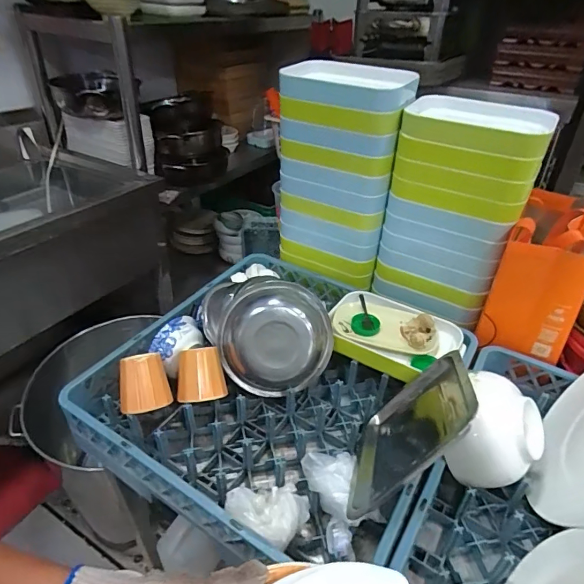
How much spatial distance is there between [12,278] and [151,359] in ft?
2.017

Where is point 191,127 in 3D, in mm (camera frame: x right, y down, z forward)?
(-374, -608, 1579)

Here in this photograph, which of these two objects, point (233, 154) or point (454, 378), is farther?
point (233, 154)

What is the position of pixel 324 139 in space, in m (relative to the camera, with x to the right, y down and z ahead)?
(0.057, -0.263, 0.732)

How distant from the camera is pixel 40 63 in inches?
57.70

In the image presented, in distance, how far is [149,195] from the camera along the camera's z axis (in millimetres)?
1538

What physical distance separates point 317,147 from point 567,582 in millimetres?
676

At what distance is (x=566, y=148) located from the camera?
1.362 metres

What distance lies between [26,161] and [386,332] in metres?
1.408

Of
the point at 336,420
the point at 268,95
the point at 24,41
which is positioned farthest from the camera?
the point at 268,95

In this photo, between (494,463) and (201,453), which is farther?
(201,453)

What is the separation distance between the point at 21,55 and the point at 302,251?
48.43 inches

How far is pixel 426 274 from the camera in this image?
0.805 metres

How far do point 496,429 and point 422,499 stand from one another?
13.1cm

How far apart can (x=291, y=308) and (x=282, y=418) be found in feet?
0.589

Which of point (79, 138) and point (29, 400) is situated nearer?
point (29, 400)

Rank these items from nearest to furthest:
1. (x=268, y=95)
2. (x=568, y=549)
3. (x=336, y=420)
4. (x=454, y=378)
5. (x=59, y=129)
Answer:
1. (x=568, y=549)
2. (x=454, y=378)
3. (x=336, y=420)
4. (x=59, y=129)
5. (x=268, y=95)

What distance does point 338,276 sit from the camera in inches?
35.40

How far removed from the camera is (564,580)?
442 mm

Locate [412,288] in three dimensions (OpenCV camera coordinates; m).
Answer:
(0.236, -0.007, 0.833)

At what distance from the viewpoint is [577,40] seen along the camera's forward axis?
1240mm

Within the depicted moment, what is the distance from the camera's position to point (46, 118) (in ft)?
5.059

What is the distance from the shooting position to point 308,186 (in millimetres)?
811
